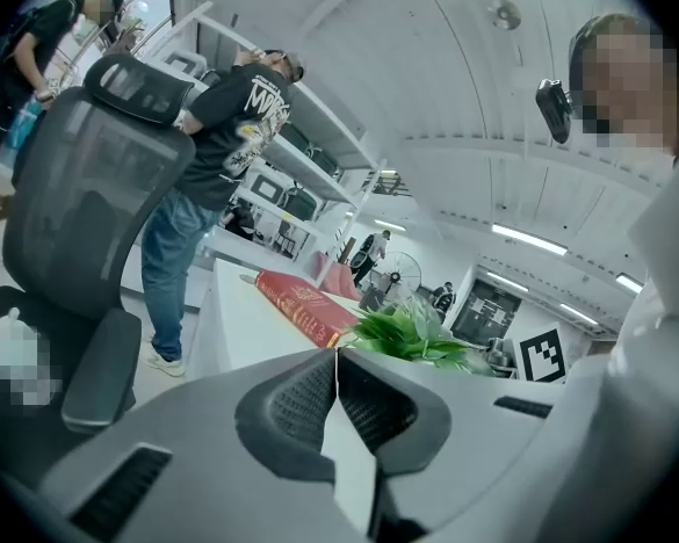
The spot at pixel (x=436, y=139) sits 5.8 ft from the camera.
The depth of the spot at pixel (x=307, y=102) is 3.2 ft.
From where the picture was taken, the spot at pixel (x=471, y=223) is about 10.1 ft away.
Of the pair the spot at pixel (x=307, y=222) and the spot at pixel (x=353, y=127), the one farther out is the spot at pixel (x=353, y=127).
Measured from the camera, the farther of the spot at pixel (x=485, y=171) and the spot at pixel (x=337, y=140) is the spot at pixel (x=485, y=171).
